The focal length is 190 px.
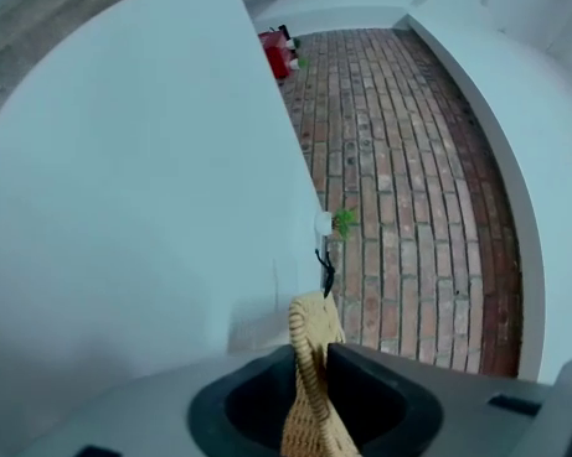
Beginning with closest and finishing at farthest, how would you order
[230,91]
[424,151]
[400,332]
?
[230,91] → [400,332] → [424,151]

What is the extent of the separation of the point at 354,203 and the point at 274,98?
44.2 cm

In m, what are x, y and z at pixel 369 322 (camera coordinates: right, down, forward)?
(0.232, 0.264, 0.451)

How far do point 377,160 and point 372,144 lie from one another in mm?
78

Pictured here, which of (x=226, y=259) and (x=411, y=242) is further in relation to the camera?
(x=411, y=242)

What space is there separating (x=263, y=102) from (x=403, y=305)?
55.9 centimetres

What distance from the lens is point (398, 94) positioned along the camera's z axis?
2.251 feet

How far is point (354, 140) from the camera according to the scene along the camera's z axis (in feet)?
2.166

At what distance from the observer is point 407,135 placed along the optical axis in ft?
1.988

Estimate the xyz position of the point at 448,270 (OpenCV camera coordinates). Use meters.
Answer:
(0.479, 0.113, 0.424)

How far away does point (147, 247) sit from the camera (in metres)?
0.079

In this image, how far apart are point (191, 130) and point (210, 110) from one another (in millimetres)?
26

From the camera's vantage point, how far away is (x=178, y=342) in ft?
0.282

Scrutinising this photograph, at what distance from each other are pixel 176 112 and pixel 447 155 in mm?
814

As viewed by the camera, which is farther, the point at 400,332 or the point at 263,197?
the point at 400,332

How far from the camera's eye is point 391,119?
64.9cm

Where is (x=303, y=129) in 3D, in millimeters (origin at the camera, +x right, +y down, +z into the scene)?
(65, -415, 746)

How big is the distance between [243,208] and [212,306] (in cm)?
8.2

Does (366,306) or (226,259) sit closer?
(226,259)

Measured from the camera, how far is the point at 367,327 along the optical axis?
447 millimetres

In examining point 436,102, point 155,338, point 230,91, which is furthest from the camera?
point 436,102

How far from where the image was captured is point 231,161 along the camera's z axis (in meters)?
0.143

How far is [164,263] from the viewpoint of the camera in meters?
0.087
